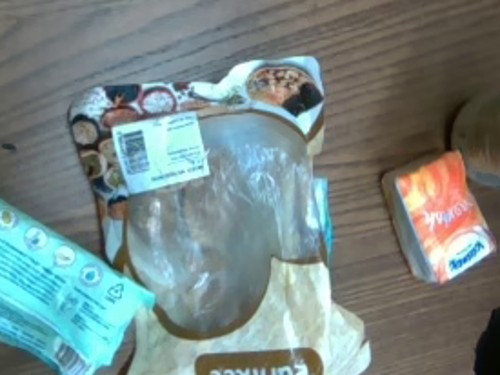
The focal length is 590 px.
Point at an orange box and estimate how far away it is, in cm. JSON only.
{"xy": [439, 222], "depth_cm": 38.0}
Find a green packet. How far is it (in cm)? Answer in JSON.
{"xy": [15, 284], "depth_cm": 32.2}
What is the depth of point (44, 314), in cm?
32.6
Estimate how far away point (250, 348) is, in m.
0.322
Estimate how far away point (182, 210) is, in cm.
33.6
